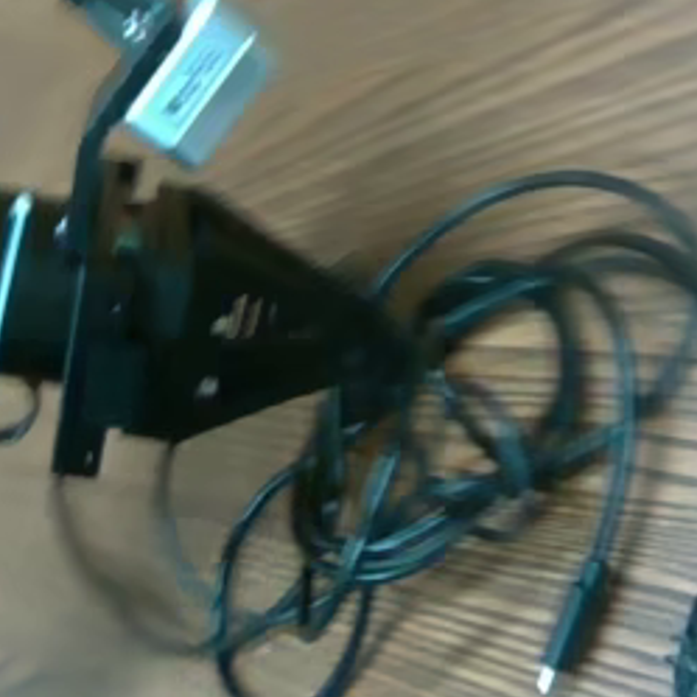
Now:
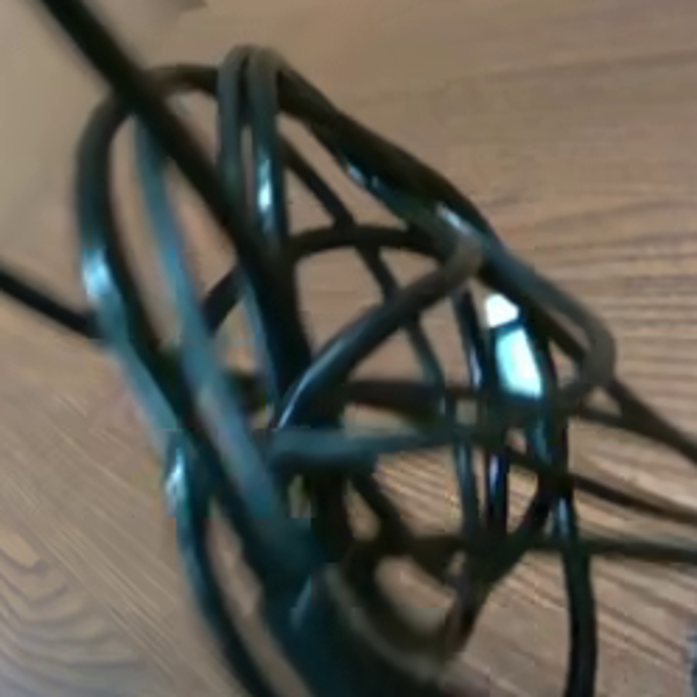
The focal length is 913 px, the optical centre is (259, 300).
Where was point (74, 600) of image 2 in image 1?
out of view
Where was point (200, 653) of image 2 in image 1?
[94, 644]
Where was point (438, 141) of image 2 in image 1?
hidden
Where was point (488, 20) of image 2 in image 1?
out of view
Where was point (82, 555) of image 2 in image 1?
out of view
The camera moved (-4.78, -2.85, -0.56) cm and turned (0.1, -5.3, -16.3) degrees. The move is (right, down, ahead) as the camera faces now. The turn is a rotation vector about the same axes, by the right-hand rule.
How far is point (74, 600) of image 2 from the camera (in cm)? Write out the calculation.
Same point in image 1: out of view, so can't triangulate
Estimated depth: about 49.1 cm
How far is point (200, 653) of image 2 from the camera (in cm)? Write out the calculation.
Same point in image 1: (94, 644)
Lens distortion: small
With the camera's turn undone = (94, 644) rotated by (-0.1, 5.3, 16.3) degrees = (91, 593)
Parallax in x = 91 - 200 = -109 px
Pixels from centre = 91 - 259 = -168 px
Depth = (focal length * move right - pixels from centre * move ahead) / parallax = (913 * (-4.78) - (-168) * (-0.56)) / (-109) = (-4364.14 - 94.08) / (-109) = -4458.22 / (-109) = 40.9 cm
